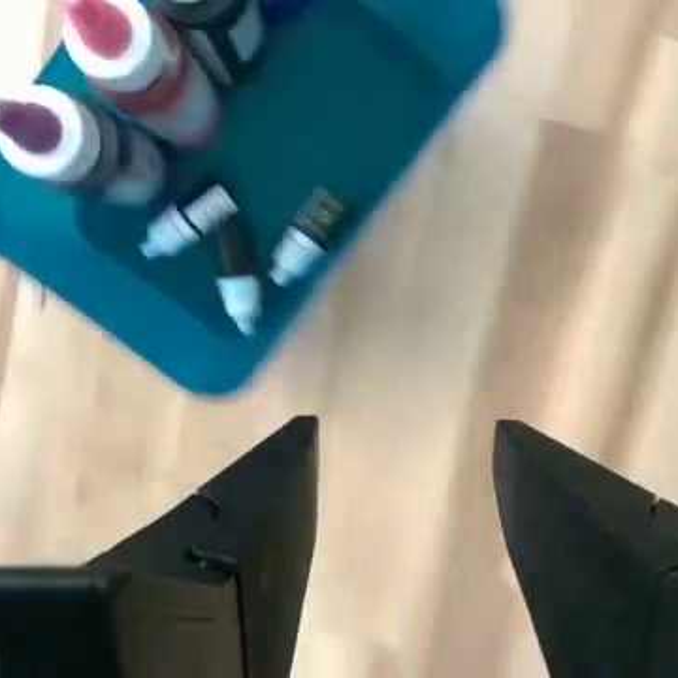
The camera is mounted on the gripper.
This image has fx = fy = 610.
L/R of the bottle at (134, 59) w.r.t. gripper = left
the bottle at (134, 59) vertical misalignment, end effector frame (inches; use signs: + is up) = 3.0
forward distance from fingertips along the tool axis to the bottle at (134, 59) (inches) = 4.6
